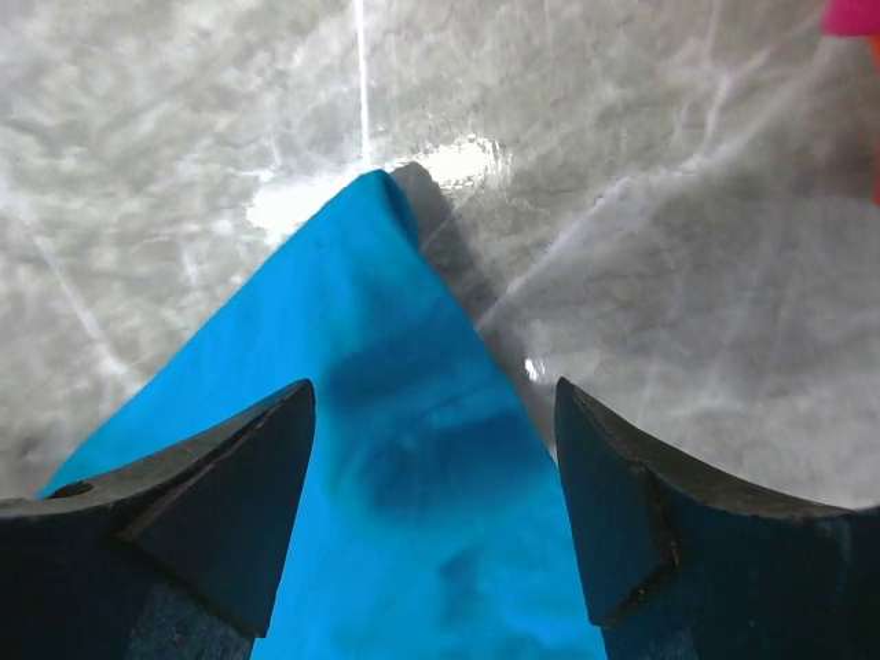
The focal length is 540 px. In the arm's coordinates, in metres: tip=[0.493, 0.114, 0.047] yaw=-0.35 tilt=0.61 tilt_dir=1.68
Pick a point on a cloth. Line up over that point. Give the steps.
Cloth: pixel (432, 550)
Spot straight below the gripper: (452, 368)
Offset right in the picture: about -0.005 m
Offset up in the picture: about -0.066 m
Picture right, in the arm's axes = (cos(yaw), sin(yaw)) = (cos(-0.35), sin(-0.35)) = (0.939, -0.343)
Picture up, in the arm's axes = (-sin(yaw), cos(yaw)) = (0.343, 0.939)
Move = offset right * picture right + offset up * picture up = -0.005 * (0.939, -0.343) + (-0.066) * (0.343, 0.939) = (-0.027, -0.060) m
New position = tip + move = (0.493, 0.114) + (-0.027, -0.060) = (0.466, 0.054) m
Length of the move = sqrt((-0.027)^2 + (-0.060)^2) = 0.066 m
Lined up before the move (within 0.02 m)? 0.066 >= 0.02, so no
